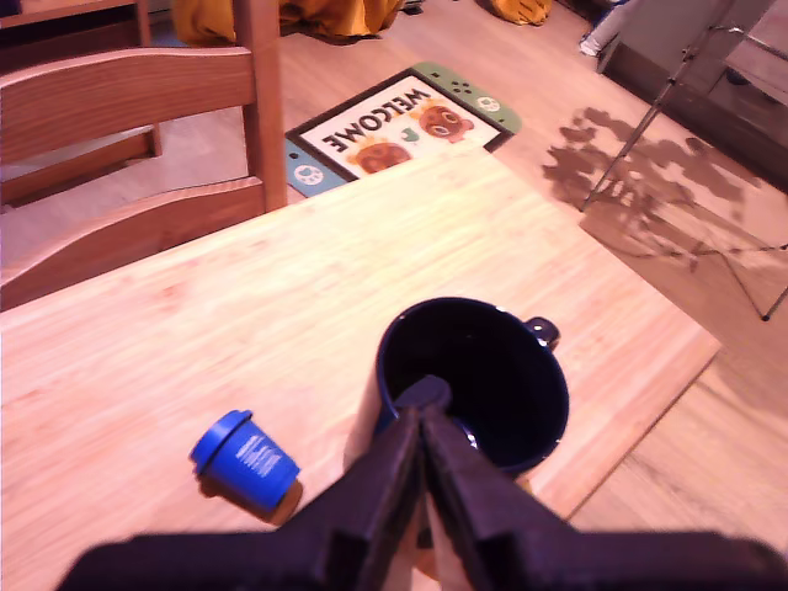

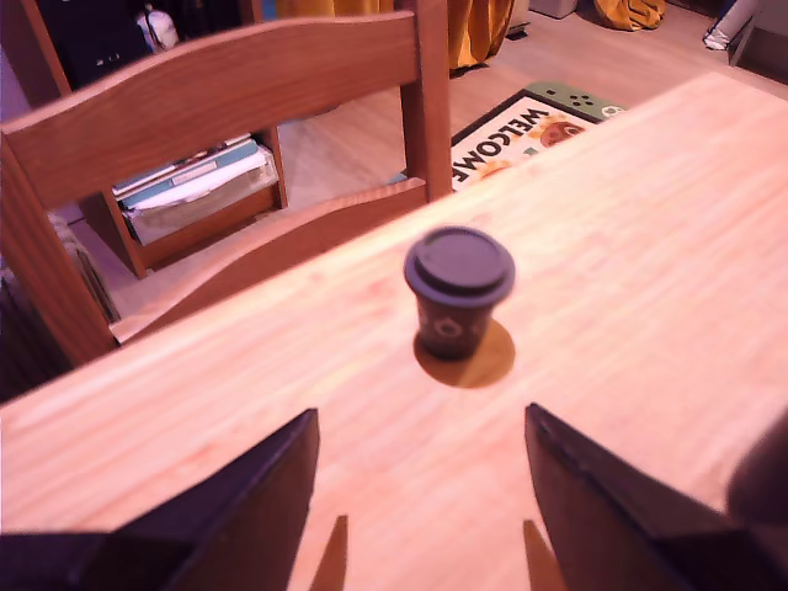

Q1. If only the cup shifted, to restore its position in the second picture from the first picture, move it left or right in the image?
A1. Right

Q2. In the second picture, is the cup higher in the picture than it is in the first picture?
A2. Yes

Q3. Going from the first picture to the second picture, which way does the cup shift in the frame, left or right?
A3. Right

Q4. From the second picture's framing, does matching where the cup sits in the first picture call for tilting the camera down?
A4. No

